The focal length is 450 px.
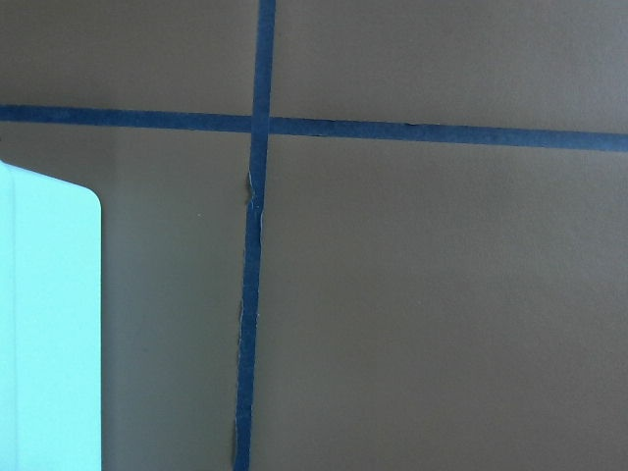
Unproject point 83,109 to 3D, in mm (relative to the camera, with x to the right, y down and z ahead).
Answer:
(-138, -74, 271)

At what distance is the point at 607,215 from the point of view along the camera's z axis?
0.266m

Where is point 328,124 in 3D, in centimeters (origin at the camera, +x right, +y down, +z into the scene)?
(0.8, -6.5, 26.8)

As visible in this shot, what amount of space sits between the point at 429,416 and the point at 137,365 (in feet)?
0.586

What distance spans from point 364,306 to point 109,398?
16.5cm

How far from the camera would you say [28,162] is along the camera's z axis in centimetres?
27.2

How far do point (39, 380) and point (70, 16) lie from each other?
208mm

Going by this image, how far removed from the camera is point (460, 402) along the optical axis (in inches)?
10.70

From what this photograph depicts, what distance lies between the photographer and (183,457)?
27.6cm

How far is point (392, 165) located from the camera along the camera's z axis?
0.268m

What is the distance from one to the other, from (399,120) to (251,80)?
0.090 meters

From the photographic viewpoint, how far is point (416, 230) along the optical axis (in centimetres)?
26.9

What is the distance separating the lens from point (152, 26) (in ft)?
0.881

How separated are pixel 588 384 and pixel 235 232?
0.753 ft

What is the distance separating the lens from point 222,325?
273 millimetres

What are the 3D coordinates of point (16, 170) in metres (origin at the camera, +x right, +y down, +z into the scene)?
(-0.123, -0.026, 0.186)

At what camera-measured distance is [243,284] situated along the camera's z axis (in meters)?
0.272

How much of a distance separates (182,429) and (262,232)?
0.426ft
